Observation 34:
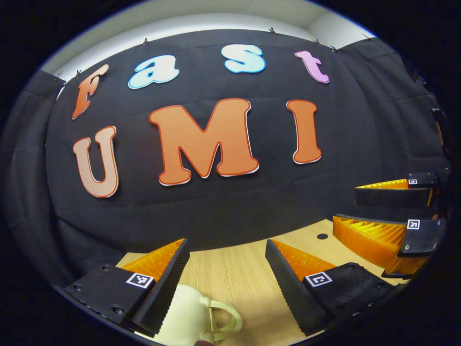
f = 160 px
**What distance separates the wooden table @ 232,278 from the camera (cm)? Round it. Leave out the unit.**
43

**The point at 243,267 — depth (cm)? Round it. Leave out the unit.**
50

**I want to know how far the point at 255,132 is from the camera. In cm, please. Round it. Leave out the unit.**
56

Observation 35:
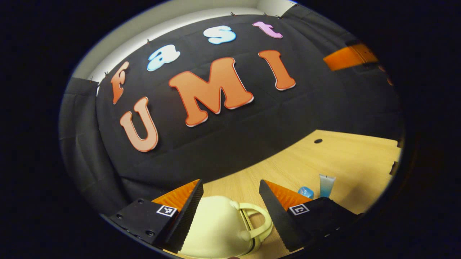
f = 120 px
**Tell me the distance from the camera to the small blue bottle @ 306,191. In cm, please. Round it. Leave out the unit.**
18

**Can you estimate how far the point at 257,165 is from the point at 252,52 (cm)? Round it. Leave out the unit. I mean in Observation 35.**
79

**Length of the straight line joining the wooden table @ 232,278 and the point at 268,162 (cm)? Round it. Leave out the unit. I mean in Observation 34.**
53

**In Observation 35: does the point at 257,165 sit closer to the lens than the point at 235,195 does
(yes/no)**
no

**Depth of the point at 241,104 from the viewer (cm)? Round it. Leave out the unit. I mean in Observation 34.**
52

